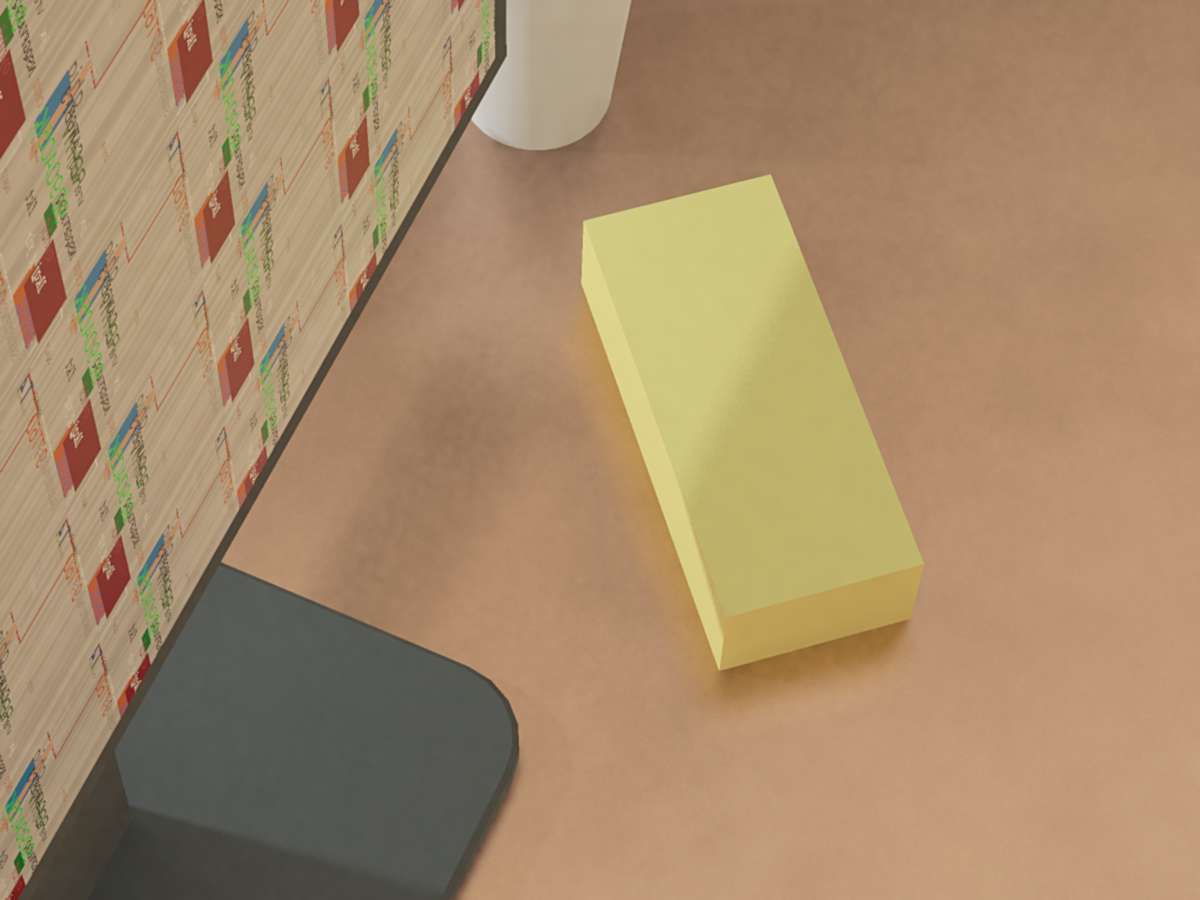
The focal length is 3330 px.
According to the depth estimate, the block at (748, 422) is 97 cm from the camera.
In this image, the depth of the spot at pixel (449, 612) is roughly 97 cm.
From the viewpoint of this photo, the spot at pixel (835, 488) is 96 cm away.
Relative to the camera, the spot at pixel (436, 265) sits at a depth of 103 cm.
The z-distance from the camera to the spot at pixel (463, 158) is 105 cm.
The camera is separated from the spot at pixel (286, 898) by 92 cm.
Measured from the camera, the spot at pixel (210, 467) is 84 cm away.
